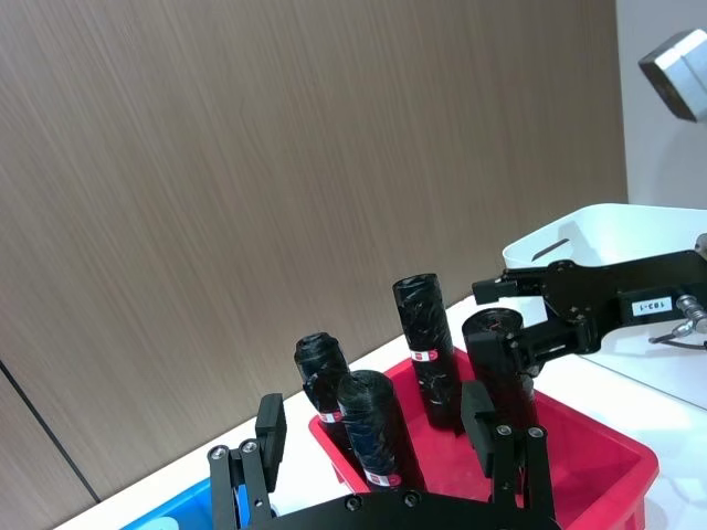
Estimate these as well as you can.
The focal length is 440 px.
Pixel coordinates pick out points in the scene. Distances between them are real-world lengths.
Input: distance between the point at (8,372) and the point at (128,231)?
Output: 7.5 inches
Input: Estimate the distance from the camera to the point at (8,372).
Output: 17.7 inches
Input: Tell me the distance from the camera to the point at (683,469).
Output: 13.9 inches
